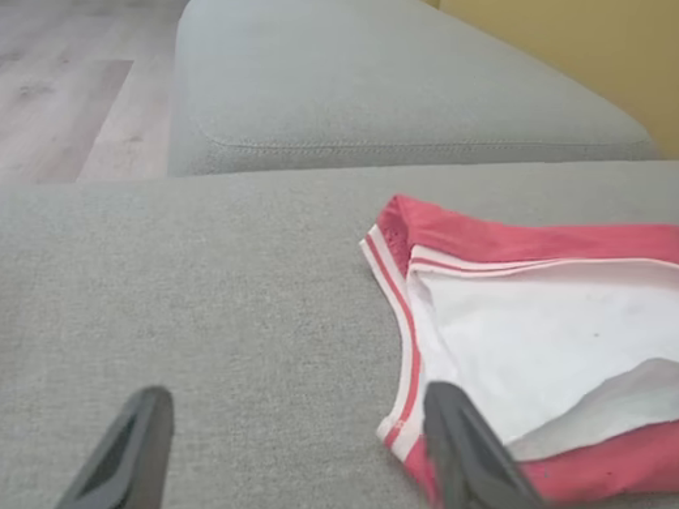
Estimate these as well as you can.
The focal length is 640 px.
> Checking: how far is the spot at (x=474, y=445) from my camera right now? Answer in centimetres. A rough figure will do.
9 centimetres.
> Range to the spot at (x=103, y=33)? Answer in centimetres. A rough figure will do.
287 centimetres.
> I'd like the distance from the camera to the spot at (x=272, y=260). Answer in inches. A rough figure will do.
14 inches.
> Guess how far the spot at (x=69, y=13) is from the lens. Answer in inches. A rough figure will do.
126 inches.
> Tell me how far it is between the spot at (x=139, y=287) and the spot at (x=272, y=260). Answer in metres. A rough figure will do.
0.07 metres.
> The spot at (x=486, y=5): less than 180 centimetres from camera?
Yep.
